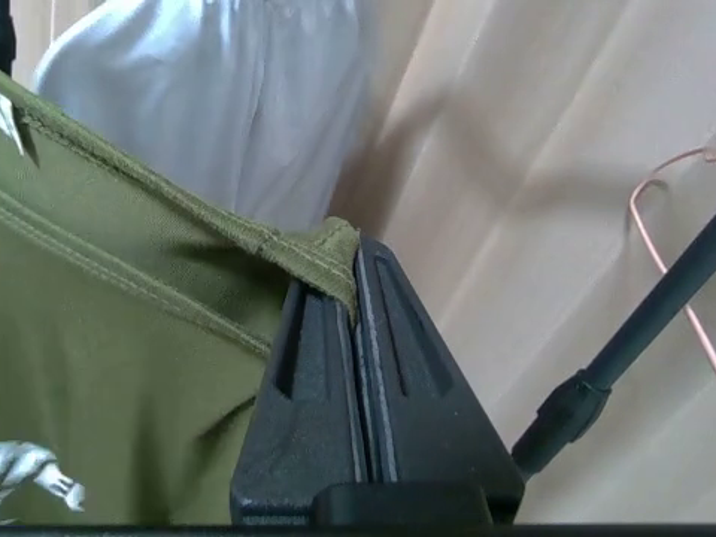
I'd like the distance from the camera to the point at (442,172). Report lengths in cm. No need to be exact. 60 centimeters
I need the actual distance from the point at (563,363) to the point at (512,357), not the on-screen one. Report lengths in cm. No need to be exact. 6 centimeters
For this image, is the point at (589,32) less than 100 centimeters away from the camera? Yep
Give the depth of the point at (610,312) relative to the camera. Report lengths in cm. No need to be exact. 59 centimeters
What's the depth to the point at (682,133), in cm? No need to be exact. 49 centimeters
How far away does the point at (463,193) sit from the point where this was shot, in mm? 596 millimeters
